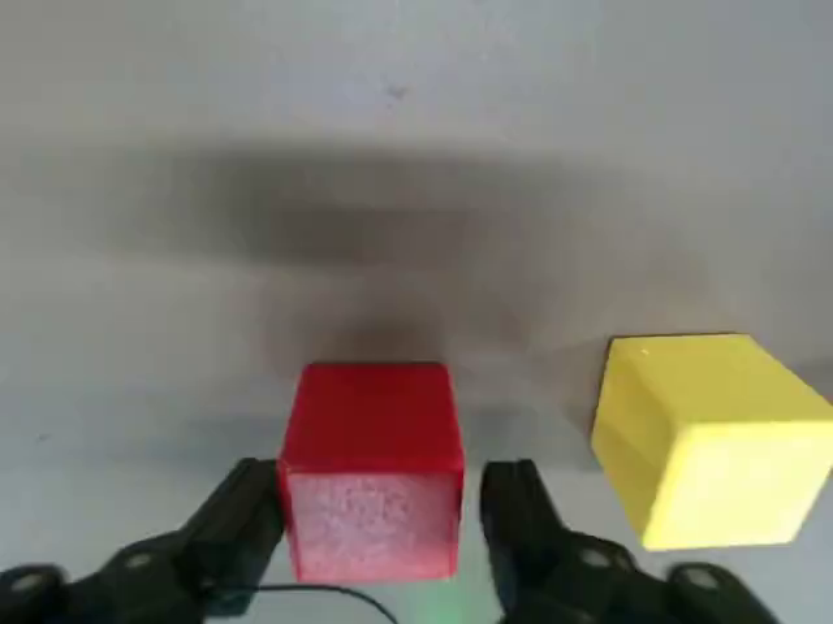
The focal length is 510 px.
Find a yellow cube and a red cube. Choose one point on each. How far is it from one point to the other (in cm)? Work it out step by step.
Yellow cube: at (712, 441), depth ≈ 13.2 cm
Red cube: at (371, 464), depth ≈ 12.4 cm
Gap across the image ≈ 8.9 cm
Depth gap = 13.2 - 12.4 = 0.8 cm
Distance = sqrt(gap across the image^2 + depth gap^2) = sqrt(8.9^2 + 0.8^2) = 8.9 cm
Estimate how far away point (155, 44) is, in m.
0.12
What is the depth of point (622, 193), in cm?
14.9
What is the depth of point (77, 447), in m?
0.18
